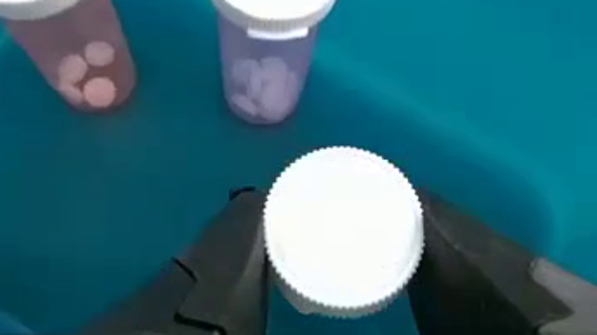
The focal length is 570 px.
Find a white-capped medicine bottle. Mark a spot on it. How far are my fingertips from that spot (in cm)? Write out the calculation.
Where the fingertips would meet: pixel (351, 216), depth: about 10.9 cm
White-capped medicine bottle: pixel (341, 229), depth: about 8.8 cm
Forward = object depth - fingertip depth = 8.8 - 10.9 = -2.1 cm
Right of the fingertips: about -0.4 cm
Down from the fingertips: about -0.1 cm
Total distance = sqrt(forward^2 + right^2 + down^2) = sqrt((-2.1)^2 + (-0.4)^2 + (-0.1)^2) = 2.1 cm
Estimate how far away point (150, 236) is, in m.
0.151
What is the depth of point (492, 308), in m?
0.068
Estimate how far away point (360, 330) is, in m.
0.147
